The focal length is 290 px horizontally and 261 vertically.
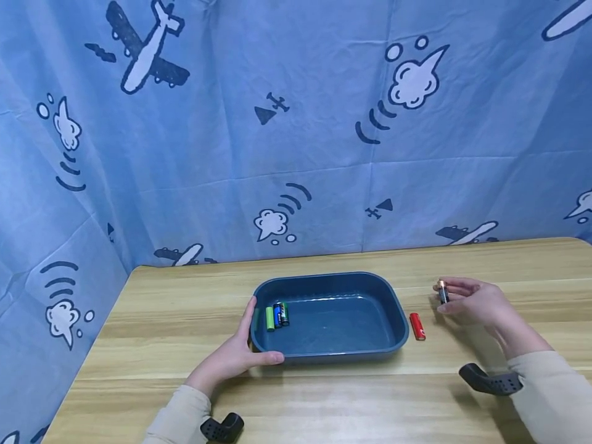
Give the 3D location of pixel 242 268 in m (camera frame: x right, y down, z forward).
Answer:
(-0.127, 0.121, 0.683)

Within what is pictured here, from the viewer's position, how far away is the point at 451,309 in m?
0.494

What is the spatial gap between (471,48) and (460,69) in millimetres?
29

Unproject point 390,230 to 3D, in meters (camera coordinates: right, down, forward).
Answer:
(0.198, 0.021, 0.651)

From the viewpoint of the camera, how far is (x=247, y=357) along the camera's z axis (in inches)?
16.75

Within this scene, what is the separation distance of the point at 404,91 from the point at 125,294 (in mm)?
694

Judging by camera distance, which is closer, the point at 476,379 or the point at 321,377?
the point at 476,379

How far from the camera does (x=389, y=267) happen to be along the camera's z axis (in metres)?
0.646

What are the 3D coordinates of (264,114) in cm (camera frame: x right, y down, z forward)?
(-5.3, -19.8, 48.9)

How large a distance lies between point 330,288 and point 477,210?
0.342 meters

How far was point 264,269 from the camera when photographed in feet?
2.188

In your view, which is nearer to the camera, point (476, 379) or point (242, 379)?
point (476, 379)

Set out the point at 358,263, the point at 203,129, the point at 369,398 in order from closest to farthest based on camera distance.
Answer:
the point at 369,398, the point at 203,129, the point at 358,263

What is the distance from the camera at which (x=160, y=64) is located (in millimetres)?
428

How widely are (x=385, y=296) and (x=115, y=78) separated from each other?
0.597 meters

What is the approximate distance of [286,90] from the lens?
1.542ft

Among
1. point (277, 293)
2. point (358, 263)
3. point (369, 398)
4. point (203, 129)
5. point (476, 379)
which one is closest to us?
point (476, 379)

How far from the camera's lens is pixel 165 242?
643 millimetres

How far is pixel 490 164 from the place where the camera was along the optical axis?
0.559 meters

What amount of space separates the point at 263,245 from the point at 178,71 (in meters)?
0.402

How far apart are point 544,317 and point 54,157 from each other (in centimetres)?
86.5

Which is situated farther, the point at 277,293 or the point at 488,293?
the point at 277,293

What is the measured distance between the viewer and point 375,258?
2.218ft
